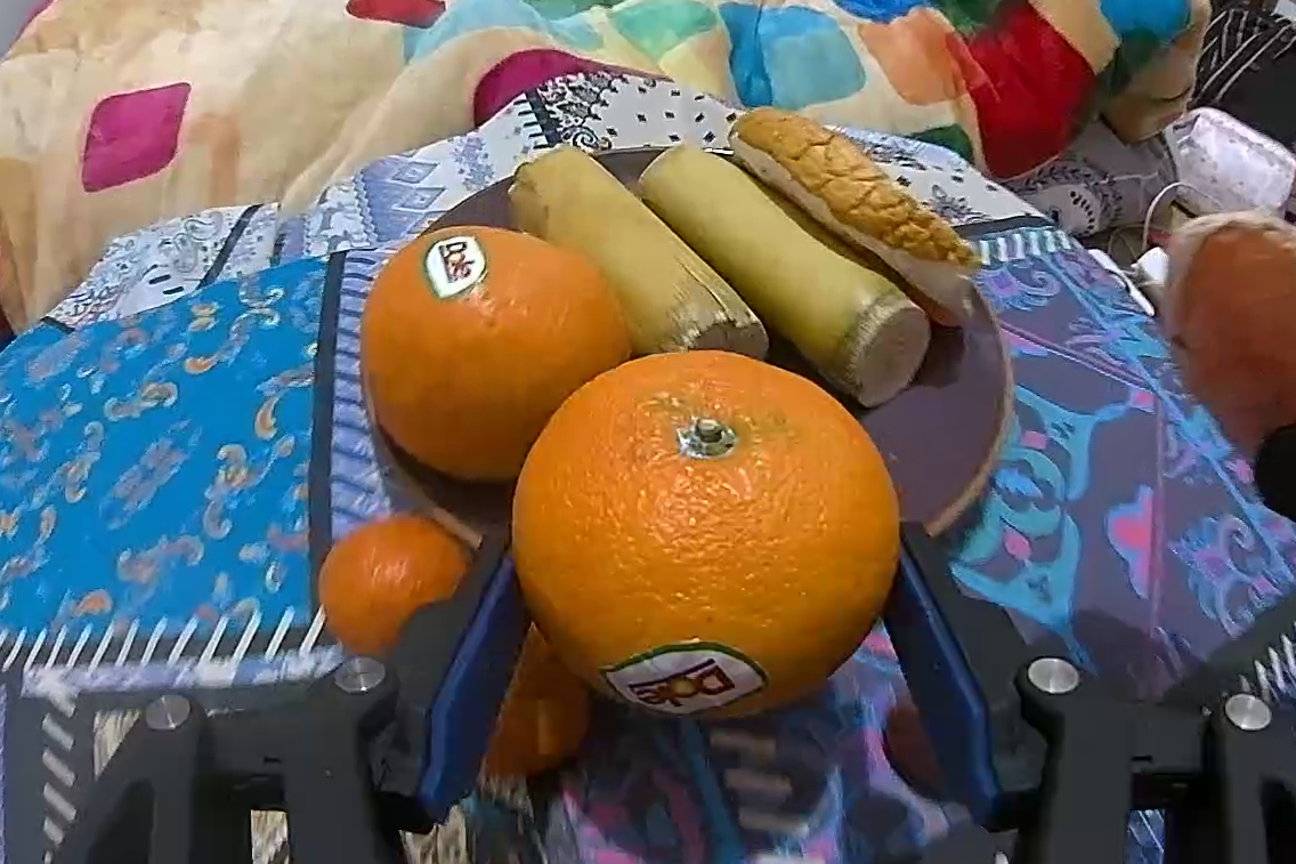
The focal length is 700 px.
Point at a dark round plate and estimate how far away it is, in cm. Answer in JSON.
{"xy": [948, 411], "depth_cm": 19.6}
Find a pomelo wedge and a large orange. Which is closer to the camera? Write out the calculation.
Pomelo wedge: pixel (857, 200), depth ≈ 19.3 cm
Large orange: pixel (705, 531), depth ≈ 8.7 cm
Compare the depths: 8.7 < 19.3
Closer: large orange
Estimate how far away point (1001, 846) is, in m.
0.119
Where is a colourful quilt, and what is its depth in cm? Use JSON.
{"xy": [709, 0], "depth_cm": 52.2}
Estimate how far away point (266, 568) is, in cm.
15.2
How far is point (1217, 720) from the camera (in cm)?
5.9
